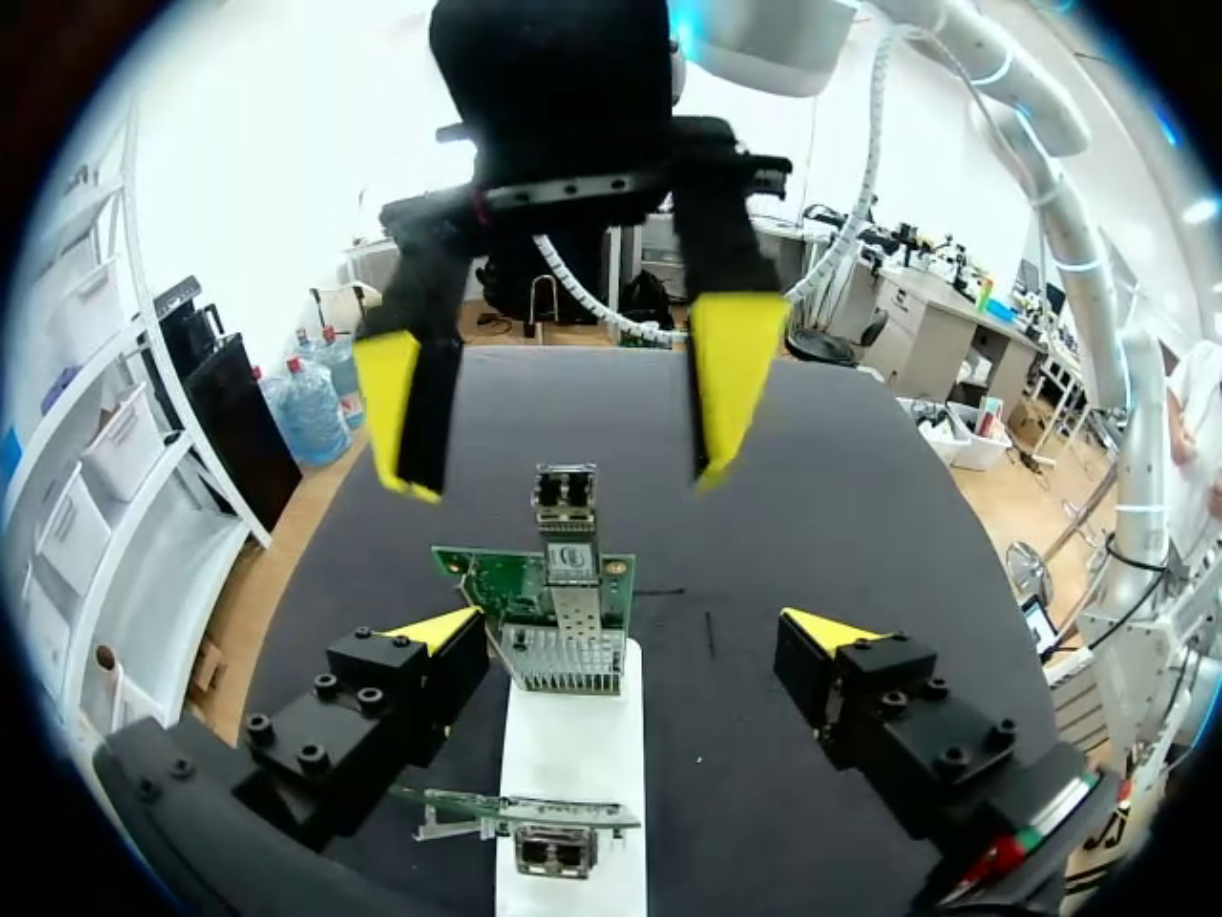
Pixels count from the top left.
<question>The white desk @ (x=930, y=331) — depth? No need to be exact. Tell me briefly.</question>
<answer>Roughly 135 cm from the viewpoint.</answer>
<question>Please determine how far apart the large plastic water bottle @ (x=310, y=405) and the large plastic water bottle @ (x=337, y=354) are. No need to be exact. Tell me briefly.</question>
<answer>It comes to 30 cm.</answer>
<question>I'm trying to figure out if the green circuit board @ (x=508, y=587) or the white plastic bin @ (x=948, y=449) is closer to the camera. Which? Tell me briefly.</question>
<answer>The green circuit board, it seems.</answer>
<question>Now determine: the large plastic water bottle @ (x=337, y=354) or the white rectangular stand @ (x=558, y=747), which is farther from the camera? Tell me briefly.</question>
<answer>My answer is the large plastic water bottle.</answer>
